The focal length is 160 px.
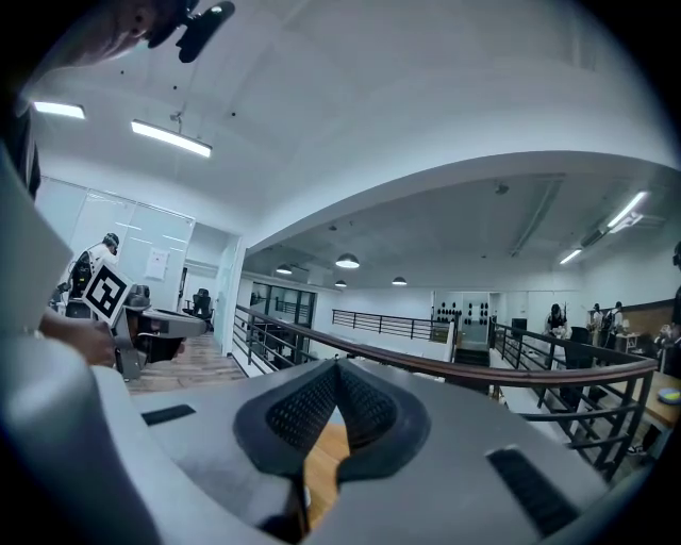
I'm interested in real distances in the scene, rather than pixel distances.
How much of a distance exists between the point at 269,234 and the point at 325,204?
47.39 inches

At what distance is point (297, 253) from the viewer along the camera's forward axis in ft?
20.207

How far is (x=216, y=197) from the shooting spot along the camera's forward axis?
2.343m

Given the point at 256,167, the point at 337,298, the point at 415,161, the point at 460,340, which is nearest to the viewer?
the point at 415,161

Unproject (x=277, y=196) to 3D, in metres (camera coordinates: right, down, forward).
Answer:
(-1.049, -1.380, 2.407)

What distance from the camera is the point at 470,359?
415.0 cm

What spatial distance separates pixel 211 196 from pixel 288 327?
109.81 inches

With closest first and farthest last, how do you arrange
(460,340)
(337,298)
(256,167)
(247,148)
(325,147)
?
(325,147), (247,148), (256,167), (460,340), (337,298)

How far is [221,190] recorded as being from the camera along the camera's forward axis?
238.4cm

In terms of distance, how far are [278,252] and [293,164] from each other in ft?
12.630

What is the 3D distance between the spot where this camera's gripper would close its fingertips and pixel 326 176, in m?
1.849

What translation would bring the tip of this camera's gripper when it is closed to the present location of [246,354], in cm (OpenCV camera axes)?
(-162.8, 126.4, 231.9)

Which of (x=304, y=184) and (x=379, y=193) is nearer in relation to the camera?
(x=379, y=193)

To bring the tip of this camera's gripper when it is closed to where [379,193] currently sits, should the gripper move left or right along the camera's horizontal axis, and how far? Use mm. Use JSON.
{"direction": "right", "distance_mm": 304}

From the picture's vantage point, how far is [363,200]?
124.7 centimetres

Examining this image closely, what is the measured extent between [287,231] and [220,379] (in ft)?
7.517

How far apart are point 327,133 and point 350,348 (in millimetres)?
2598

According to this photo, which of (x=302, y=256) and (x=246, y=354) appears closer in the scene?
(x=246, y=354)

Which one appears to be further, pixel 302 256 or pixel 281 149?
pixel 302 256

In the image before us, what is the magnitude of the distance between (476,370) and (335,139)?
249.8 centimetres

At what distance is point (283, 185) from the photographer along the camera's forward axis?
7.657 feet

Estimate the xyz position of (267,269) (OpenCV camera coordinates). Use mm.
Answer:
(-2628, -342, 5530)

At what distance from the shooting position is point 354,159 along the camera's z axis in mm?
1300

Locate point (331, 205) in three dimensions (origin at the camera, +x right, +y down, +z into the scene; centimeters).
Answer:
(-8.0, -66.6, 138.5)

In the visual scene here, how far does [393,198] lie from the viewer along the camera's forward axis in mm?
1156

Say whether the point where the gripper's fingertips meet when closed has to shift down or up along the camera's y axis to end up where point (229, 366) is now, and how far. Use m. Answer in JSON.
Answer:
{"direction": "down", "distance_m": 1.395}

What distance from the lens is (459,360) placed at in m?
4.372
